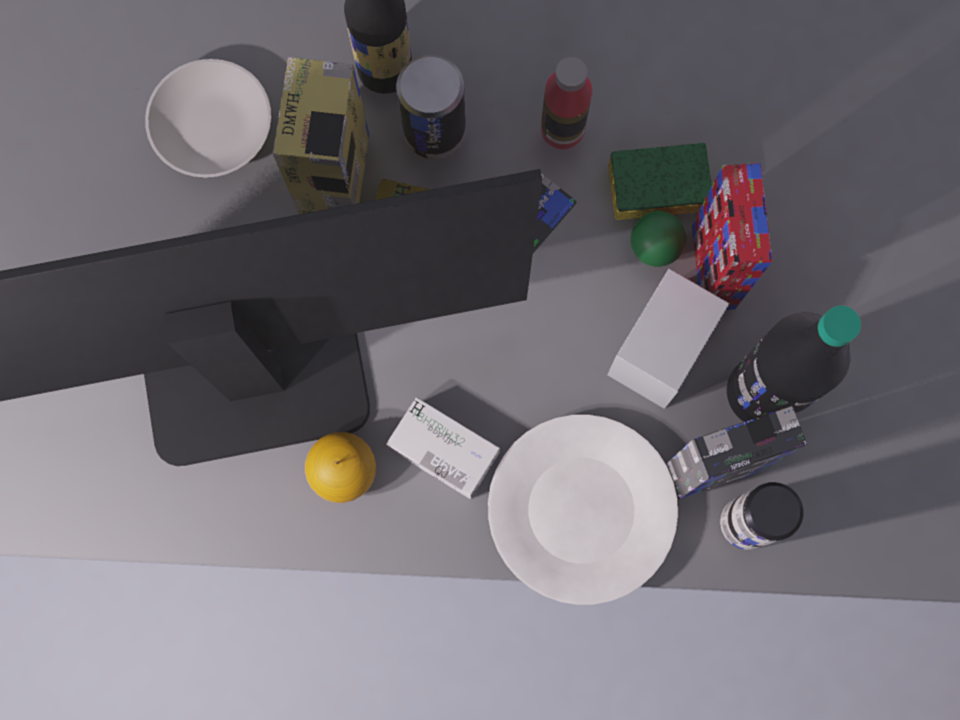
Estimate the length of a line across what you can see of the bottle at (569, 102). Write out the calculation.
True size ≈ 4.4 cm
Endpoints: (544, 99), (589, 106)
Size in pixels = √((589 − 544)² + (106 − 99)²) = 46 px
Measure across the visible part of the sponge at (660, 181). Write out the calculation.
True size ≈ 6.9 cm
Endpoints: (657, 147), (663, 211)
Size in pixels = √((663 − 657)² + (211 − 147)²) = 64 px
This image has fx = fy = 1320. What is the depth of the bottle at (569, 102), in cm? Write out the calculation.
Depth = focal length × true size / size in pixels = 1320 × 4.4 / 46 = 126.3 cm
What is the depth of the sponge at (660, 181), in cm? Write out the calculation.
Depth = focal length × true size / size in pixels = 1320 × 6.9 / 64 = 142.3 cm
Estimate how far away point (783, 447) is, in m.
1.15
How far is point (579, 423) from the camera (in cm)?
132.3
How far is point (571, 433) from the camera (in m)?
1.33
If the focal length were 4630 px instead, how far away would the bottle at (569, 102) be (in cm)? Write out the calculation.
Depth = focal length × true size / size in pixels = 4630 × 4.4 / 46 = 442.9 cm
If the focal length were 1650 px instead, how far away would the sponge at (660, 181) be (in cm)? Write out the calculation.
Depth = focal length × true size / size in pixels = 1650 × 6.9 / 64 = 177.9 cm
